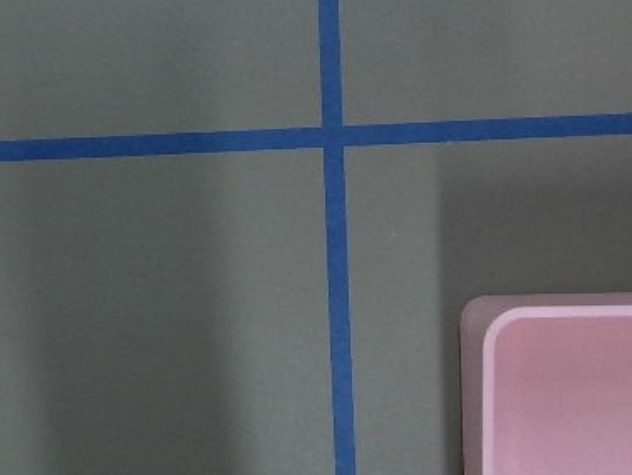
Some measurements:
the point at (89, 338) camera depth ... 38.2 cm
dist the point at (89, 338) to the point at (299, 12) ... 18.9 cm
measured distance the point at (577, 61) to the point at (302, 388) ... 20.7 cm
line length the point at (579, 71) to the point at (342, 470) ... 22.5 cm
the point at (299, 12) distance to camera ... 37.2 cm
